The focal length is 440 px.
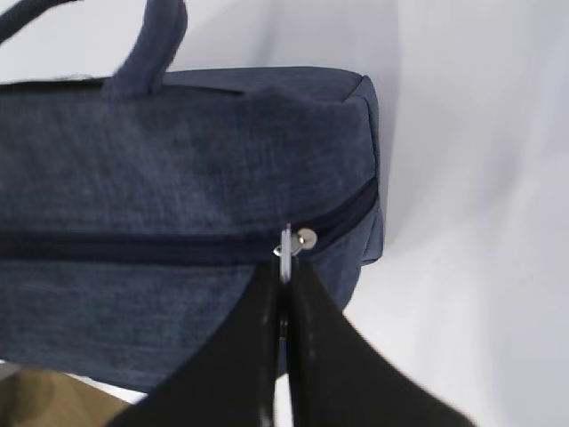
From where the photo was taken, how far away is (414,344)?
32.2cm

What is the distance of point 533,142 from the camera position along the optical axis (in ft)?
0.943

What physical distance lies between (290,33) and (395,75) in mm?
86

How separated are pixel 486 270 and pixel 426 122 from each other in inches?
4.36

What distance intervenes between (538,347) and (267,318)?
281 millimetres

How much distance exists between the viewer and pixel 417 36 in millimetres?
306

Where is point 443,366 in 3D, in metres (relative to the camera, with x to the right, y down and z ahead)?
(0.113, 0.122, 0.316)

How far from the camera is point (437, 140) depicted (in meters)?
0.307

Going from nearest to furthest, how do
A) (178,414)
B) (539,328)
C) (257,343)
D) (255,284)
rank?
(178,414), (257,343), (255,284), (539,328)

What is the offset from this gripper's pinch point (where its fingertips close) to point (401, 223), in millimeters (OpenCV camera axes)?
(85, -6, 198)

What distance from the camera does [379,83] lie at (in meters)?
0.316

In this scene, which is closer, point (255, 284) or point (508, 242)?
point (255, 284)

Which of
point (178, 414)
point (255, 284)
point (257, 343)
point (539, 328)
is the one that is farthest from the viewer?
point (539, 328)

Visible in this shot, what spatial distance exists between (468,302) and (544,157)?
0.109 meters

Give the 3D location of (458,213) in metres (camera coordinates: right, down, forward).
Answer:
(0.120, 0.012, 0.306)

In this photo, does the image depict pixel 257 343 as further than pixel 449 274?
No

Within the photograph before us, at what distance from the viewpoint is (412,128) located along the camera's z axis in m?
0.311

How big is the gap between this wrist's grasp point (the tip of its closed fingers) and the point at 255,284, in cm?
2.1

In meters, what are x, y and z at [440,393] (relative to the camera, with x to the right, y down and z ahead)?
(0.112, 0.142, 0.319)

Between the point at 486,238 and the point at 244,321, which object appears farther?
the point at 486,238

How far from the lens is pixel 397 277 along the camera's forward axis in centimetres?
32.2

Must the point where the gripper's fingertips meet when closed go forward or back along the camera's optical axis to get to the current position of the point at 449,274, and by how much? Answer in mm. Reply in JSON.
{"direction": "forward", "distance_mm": 189}

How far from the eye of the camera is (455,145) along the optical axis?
30.3 centimetres

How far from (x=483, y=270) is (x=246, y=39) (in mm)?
245

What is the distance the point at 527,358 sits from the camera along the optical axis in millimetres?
298

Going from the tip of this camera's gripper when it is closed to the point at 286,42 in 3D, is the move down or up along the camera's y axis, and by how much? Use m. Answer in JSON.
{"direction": "up", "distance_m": 0.144}

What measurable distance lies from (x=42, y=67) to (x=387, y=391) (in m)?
0.442
